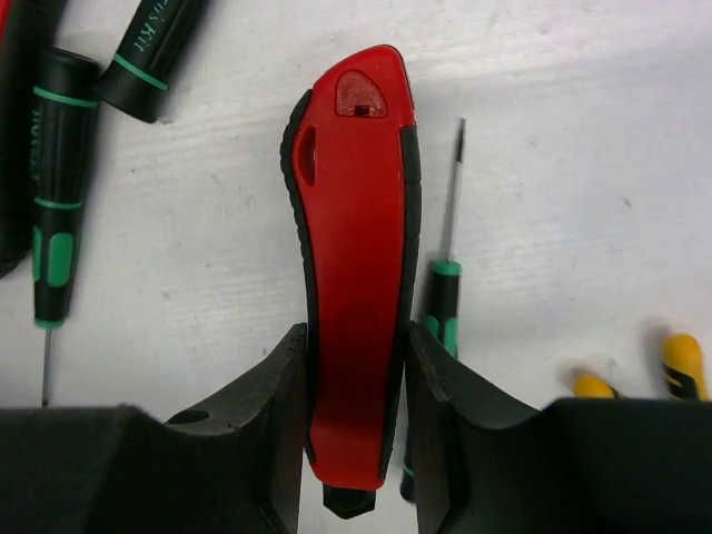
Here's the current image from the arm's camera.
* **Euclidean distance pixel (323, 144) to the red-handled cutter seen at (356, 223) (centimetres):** 2
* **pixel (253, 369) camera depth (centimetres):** 10
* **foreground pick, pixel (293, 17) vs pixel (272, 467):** pixel (272, 467)
